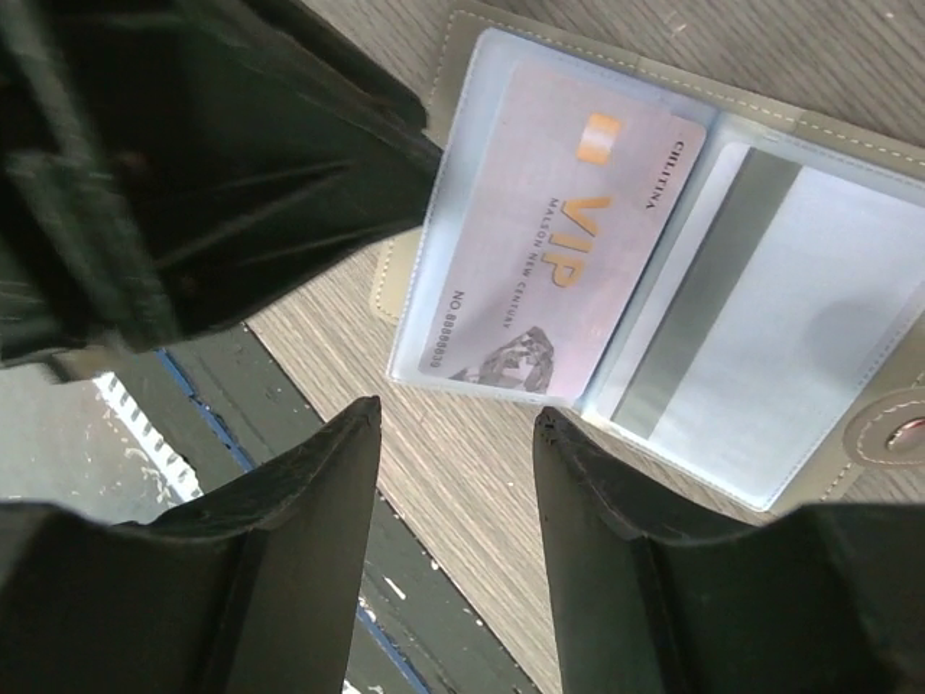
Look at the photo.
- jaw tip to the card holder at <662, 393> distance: 6.2cm
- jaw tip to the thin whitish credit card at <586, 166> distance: 7.0cm
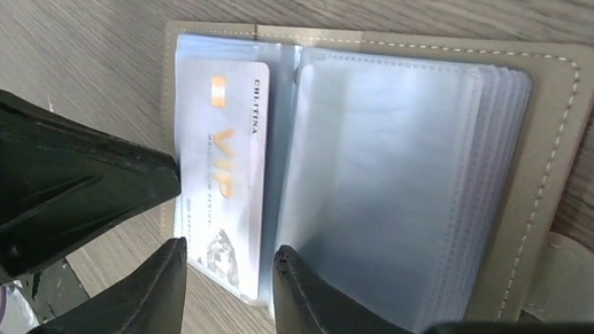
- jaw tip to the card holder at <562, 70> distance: 10.2cm
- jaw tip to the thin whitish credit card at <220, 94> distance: 5.7cm
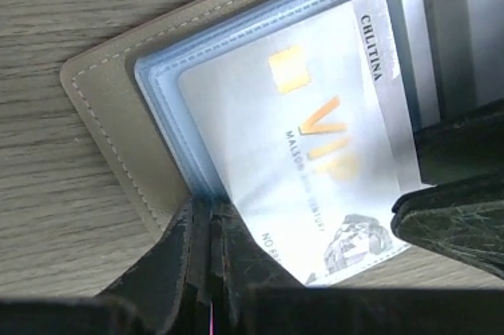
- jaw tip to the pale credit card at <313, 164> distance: 3.2cm
